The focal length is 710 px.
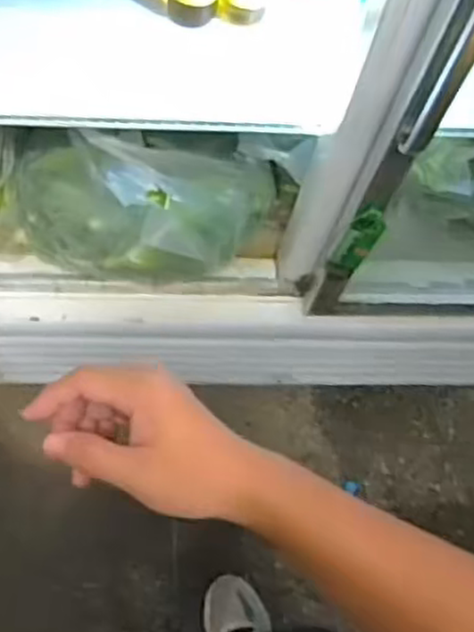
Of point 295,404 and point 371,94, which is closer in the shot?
point 371,94

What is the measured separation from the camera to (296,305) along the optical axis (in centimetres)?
128.6

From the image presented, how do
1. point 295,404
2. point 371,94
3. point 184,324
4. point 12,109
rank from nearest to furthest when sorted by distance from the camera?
point 371,94 → point 12,109 → point 184,324 → point 295,404

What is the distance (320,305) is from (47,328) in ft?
1.482

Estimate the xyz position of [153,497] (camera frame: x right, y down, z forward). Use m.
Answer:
(-0.049, 0.099, 0.424)

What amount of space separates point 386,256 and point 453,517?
52.3 centimetres

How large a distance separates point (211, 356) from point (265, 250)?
238 mm

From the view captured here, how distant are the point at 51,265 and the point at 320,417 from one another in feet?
2.277

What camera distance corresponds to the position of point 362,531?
0.433 metres

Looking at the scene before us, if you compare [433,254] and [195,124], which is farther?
[433,254]

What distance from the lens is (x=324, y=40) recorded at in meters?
0.962

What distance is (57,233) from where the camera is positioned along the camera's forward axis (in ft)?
3.538

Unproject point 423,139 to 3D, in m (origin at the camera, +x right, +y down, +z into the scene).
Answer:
(0.192, -0.187, 0.743)

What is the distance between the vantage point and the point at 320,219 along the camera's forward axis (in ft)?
3.438

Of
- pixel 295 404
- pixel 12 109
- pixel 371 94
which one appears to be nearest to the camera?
pixel 371 94

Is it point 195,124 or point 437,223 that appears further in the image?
point 437,223

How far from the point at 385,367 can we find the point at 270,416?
0.851ft

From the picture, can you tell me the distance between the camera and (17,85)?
2.975 feet

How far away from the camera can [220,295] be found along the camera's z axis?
122.4cm

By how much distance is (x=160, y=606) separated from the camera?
1382 millimetres

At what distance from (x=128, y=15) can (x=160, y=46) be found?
0.074 m

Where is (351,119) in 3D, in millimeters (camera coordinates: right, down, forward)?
(132, -232, 818)

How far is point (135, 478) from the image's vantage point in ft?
1.392
